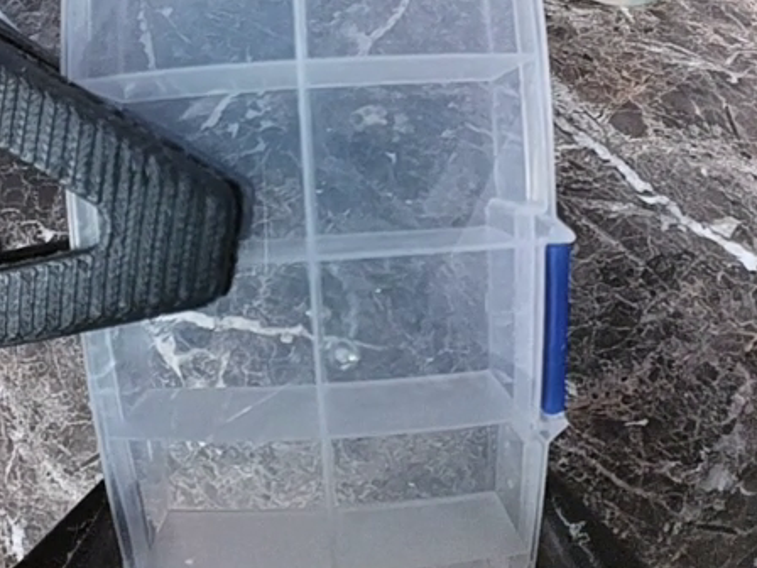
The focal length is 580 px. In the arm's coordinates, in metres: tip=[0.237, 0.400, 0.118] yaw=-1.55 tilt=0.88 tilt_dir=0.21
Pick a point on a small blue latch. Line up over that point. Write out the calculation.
Small blue latch: pixel (556, 293)
Where the gripper would land: (331, 505)
Gap right in the image: about 0.038 m
Gap up in the image: about 0.029 m
Image right, in the arm's axes = (cos(yaw), sin(yaw)) = (cos(-1.55), sin(-1.55)) = (0.021, -1.000)
Image up, in the arm's axes = (-sin(yaw), cos(yaw)) = (1.000, 0.021)
Move = gap right * image right + gap up * image up = 0.038 * (0.021, -1.000) + 0.029 * (1.000, 0.021) = (0.030, -0.037) m
New position = tip + move = (0.237, 0.400) + (0.030, -0.037) = (0.267, 0.363) m
Distance to move = sqrt(0.030^2 + (-0.037)^2) = 0.048 m
Lined up before moving (within 0.02 m)? 0.048 >= 0.02, so no
